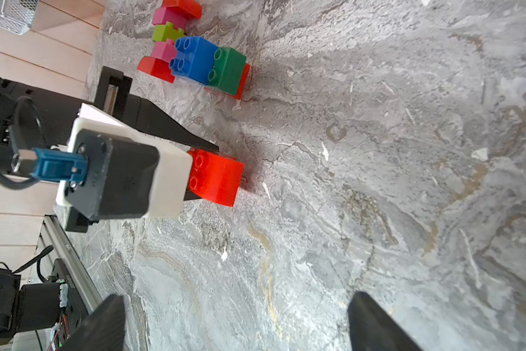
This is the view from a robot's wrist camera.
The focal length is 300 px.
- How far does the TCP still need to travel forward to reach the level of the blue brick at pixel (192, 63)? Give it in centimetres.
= 17.8
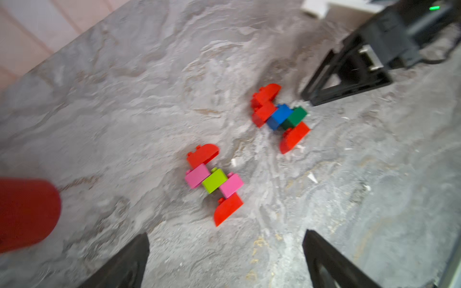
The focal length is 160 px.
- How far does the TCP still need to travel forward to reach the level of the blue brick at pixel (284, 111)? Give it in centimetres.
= 19.0
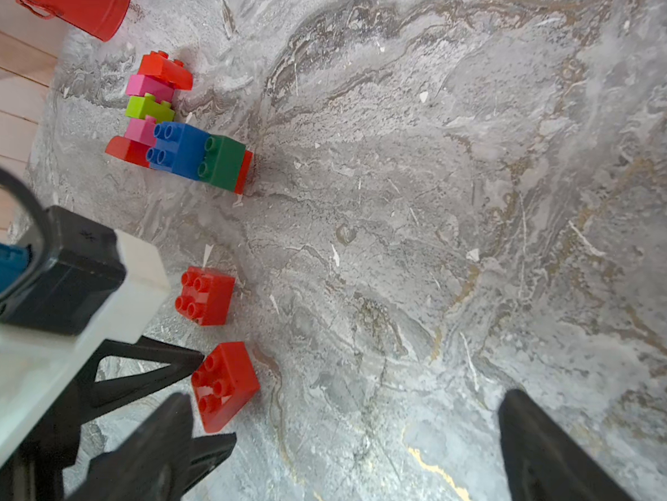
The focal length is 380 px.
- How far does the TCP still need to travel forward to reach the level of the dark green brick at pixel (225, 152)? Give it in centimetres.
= 18.1
